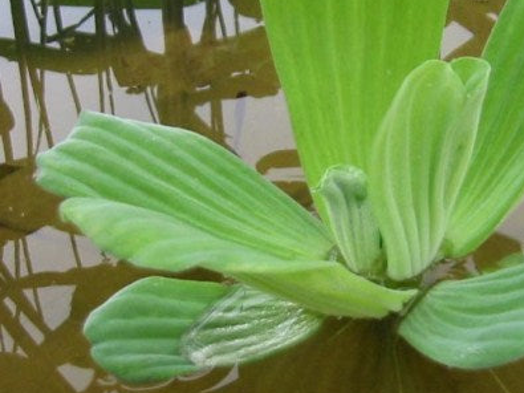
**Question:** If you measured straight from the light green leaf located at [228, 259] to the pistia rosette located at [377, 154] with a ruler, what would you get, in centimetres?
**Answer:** roughly 6.3 centimetres

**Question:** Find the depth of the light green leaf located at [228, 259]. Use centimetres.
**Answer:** roughly 35.4 centimetres

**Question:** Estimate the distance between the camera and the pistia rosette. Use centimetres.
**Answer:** roughly 40.1 centimetres

